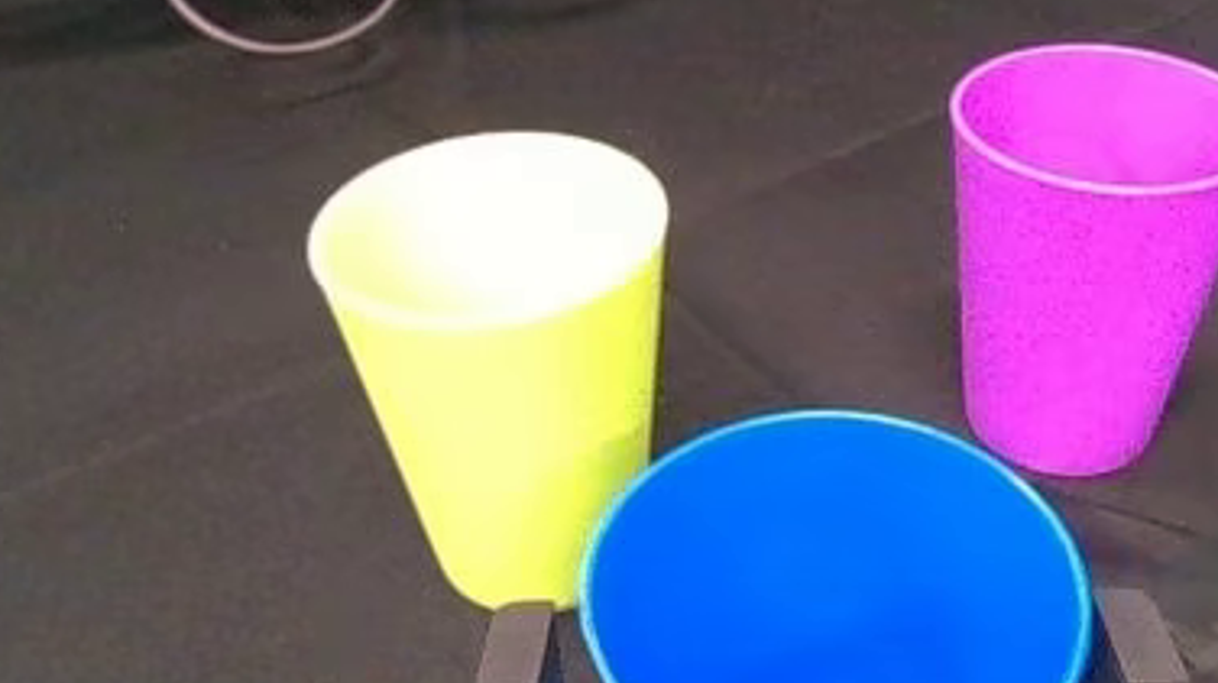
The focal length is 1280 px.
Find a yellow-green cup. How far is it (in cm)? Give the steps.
Location: (487, 267)
Edge pixels: (487, 134), (487, 603)
Size in the image = 603 - 134 = 469 px
True size ~ 9.4 cm
Distance from the camera = focal length * true size / size in the image = 1280 * 9.4 / 469 = 25.7 cm
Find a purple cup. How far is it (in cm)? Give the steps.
Location: (1070, 276)
Edge pixels: (957, 202), (1203, 303)
Size in the image = sqrt((1203 - 957)**2 + (303 - 202)**2) = 266 px
True size ~ 5.5 cm
Distance from the camera = focal length * true size / size in the image = 1280 * 5.5 / 266 = 26.5 cm
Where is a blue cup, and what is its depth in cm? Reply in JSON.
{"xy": [834, 606], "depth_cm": 20.5}
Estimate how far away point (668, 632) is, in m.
0.188
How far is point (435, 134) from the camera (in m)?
0.426
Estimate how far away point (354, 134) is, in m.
0.427
